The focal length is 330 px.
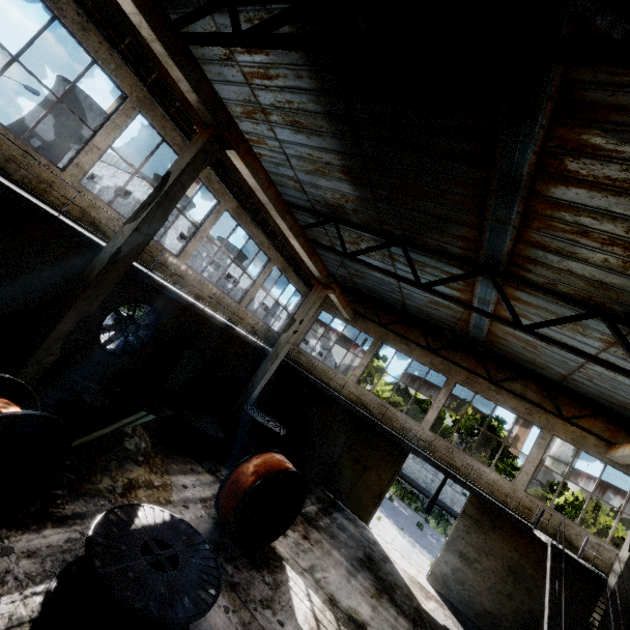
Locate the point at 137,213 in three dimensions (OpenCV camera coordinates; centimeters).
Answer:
(-405, -231, 762)

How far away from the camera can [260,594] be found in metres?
6.78

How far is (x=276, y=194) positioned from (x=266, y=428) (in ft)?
27.8

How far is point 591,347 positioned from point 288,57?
11.6 meters

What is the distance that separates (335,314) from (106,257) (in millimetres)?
13065

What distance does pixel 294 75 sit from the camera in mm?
7508

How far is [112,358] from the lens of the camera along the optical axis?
11.7 meters

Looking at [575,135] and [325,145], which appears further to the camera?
[325,145]

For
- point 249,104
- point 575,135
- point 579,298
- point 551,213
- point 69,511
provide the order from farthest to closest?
point 249,104 > point 579,298 > point 551,213 > point 69,511 > point 575,135

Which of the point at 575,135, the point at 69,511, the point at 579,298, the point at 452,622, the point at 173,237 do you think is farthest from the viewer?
the point at 173,237

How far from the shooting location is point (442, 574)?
1291 centimetres

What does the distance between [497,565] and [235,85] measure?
726 inches

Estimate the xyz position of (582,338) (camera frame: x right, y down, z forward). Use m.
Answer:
(8.14, 0.70, 9.96)

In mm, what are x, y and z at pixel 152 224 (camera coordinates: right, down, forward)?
(-3693, -2068, 7603)

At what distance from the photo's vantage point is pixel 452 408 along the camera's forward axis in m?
30.3

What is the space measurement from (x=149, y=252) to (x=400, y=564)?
585 inches

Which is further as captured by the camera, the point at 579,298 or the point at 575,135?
the point at 579,298

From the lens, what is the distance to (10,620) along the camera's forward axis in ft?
12.9

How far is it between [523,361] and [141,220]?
15.1 m

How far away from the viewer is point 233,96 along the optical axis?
953 centimetres

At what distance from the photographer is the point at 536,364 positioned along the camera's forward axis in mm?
13667

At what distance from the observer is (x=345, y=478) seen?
15.8 m

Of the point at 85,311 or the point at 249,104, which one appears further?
the point at 249,104
